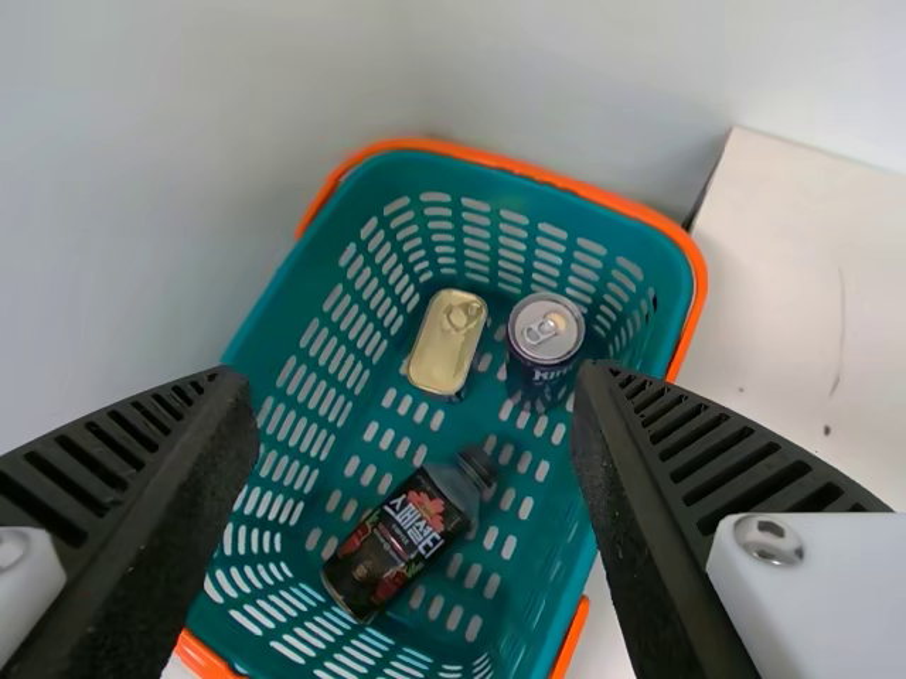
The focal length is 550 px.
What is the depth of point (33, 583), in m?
0.062
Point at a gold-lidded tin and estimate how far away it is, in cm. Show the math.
Pixel: (455, 318)
Edges: (431, 392), (462, 291)
Span in pixels = √((462 - 431)² + (392 - 291)²) = 106 px
Physical span ≈ 10.2 cm
Depth = focal length · physical span / span in pixels = 550 · 10.2 / 106 = 52.9 cm
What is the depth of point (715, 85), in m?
0.436
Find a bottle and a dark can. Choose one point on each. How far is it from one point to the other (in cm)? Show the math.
Bottle: pixel (429, 509), depth ≈ 43.8 cm
Dark can: pixel (545, 328), depth ≈ 40.0 cm
Difference across the image ≈ 16.7 cm
Depth difference = 43.8 - 40.0 = 3.8 cm
Total distance = √(difference across the image² + depth difference²) = √(16.7² + 3.8²) = 17.1 cm
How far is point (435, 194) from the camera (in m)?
0.462
